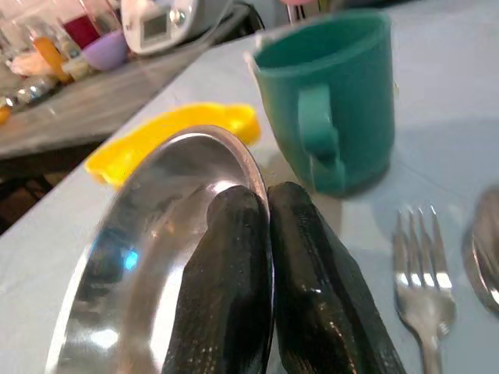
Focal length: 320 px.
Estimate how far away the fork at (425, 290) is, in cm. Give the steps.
Actual span: about 2.4 cm
Edges: (395, 296), (451, 286)
Span in pixels = sqrt((451 - 395)^2 + (296 - 286)^2) = 57 px
Depth = focal length * actual span / span in pixels = 320 * 2.4 / 57 = 13.5 cm
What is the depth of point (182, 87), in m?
0.548
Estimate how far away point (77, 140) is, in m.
0.556
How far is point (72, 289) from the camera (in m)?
0.175
